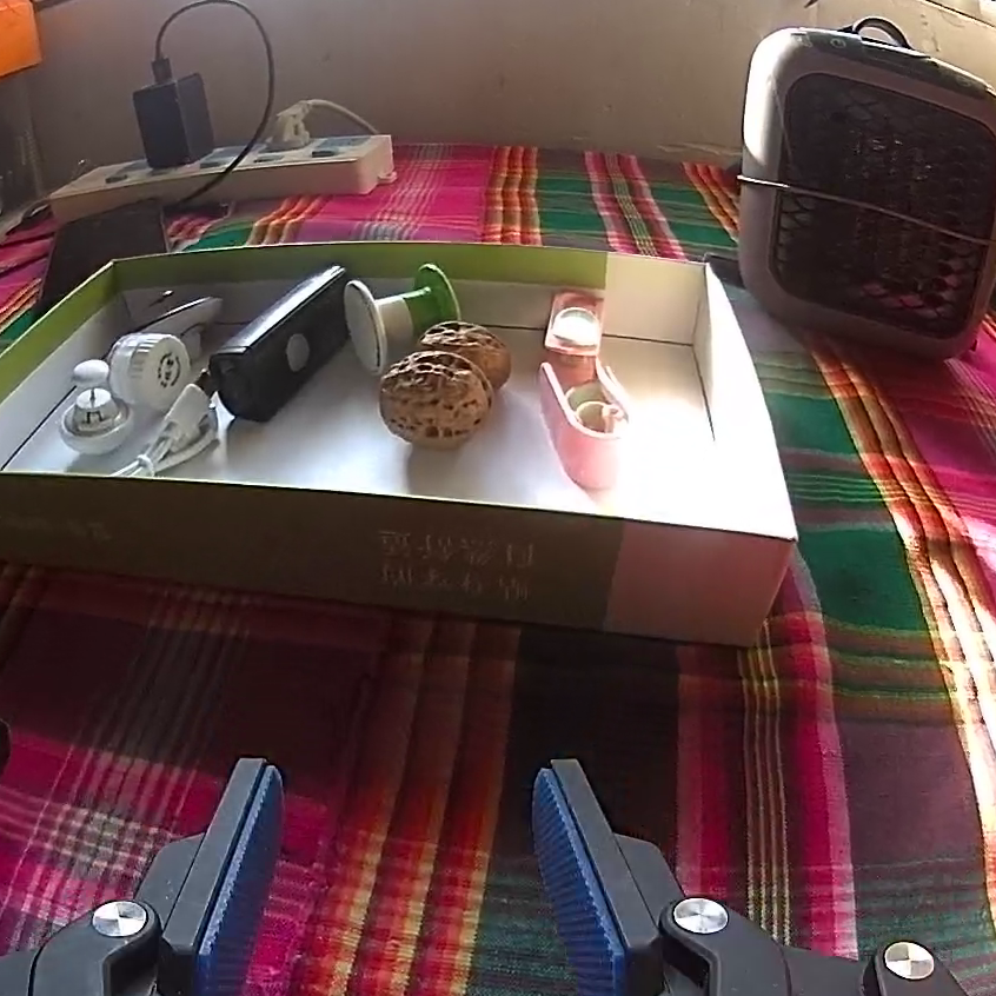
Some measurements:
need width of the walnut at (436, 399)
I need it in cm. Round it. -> 3
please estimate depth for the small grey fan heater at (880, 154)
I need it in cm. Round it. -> 19
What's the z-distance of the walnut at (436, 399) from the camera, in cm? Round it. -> 19
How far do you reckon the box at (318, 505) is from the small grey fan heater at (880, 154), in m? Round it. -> 0.25
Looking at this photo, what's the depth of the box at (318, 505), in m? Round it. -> 0.15
